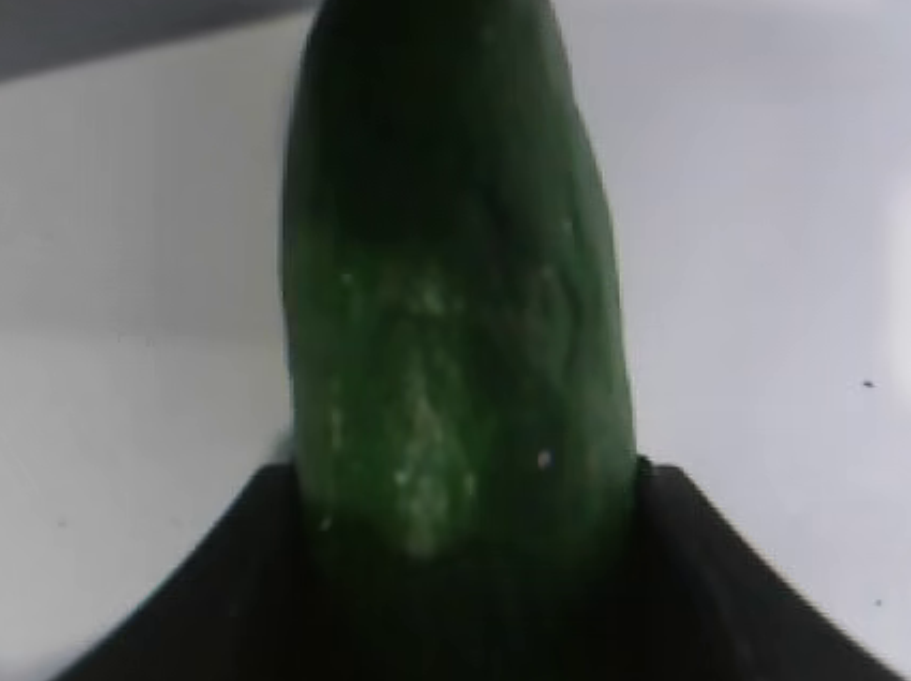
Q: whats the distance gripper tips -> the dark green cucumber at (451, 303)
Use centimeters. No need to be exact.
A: 4
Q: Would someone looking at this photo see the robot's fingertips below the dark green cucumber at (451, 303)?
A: yes
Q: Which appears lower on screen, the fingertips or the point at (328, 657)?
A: the point at (328, 657)
